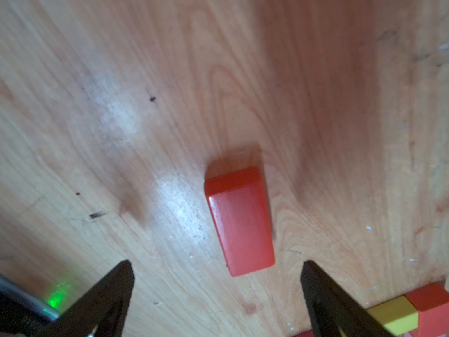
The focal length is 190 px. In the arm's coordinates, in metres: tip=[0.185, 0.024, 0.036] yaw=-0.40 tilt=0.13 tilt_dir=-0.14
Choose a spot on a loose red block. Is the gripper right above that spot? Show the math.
Loose red block: at (241, 221)
Going straight down, the gripper lands at: (211, 233)
Offset right in the image ≈ 0.014 m
Offset up in the image ≈ 0.018 m
Image right, in the arm's axes = (cos(yaw), sin(yaw)) = (cos(-0.40), sin(-0.40)) = (0.921, -0.389)
Image up, in the arm's axes = (-sin(yaw), cos(yaw)) = (0.389, 0.921)
Move = offset right × image right + offset up × image up = 0.014 × (0.921, -0.389) + 0.018 × (0.389, 0.921) = (0.020, 0.011) m
New position = tip + move = (0.185, 0.024) + (0.020, 0.011) = (0.205, 0.035) m
Length of the move = √(0.020² + 0.011²) = 0.023 m
Lined up (within 0.02 m)? 0.023 ≥ 0.02, so no
